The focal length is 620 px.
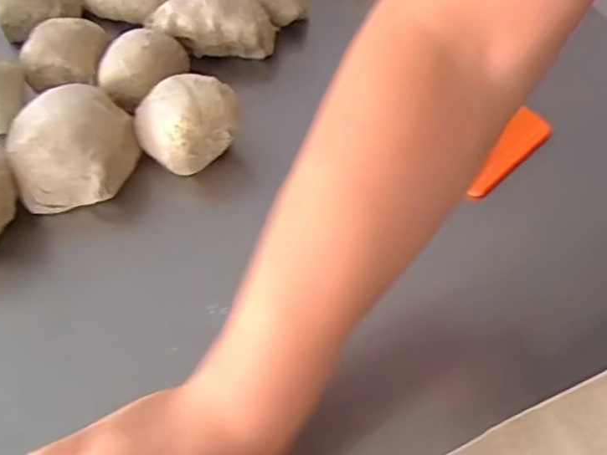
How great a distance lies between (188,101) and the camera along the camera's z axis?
1.719 ft

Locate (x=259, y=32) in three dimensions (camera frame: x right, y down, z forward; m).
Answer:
(-0.044, -0.192, 0.615)

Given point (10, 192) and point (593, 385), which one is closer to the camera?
point (593, 385)

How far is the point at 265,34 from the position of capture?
619mm

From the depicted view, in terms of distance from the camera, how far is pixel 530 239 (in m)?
0.606

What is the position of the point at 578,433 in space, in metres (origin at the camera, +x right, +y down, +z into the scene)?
(0.175, 0.131, 0.394)

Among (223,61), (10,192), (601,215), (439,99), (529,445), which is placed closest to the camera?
(439,99)

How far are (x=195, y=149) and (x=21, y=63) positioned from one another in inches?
8.66

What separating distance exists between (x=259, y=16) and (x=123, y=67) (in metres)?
0.140

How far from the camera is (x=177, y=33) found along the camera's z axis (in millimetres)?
620

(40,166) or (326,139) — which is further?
(40,166)

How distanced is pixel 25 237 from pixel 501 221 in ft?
1.431

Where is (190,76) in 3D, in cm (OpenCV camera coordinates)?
(-9.8, -13.1, 54.3)

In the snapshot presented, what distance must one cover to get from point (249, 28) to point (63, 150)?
0.724ft

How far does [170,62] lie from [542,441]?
1.496ft

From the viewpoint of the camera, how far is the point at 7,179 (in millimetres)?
509

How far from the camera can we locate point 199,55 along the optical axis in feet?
2.134

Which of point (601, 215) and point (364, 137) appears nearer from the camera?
point (364, 137)

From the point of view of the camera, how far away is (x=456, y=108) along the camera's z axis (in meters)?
0.300

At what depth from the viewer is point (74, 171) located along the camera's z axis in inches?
19.99

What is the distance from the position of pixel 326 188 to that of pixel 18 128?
0.342m

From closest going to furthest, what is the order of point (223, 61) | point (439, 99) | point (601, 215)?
point (439, 99)
point (601, 215)
point (223, 61)

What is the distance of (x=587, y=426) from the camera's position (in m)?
0.396
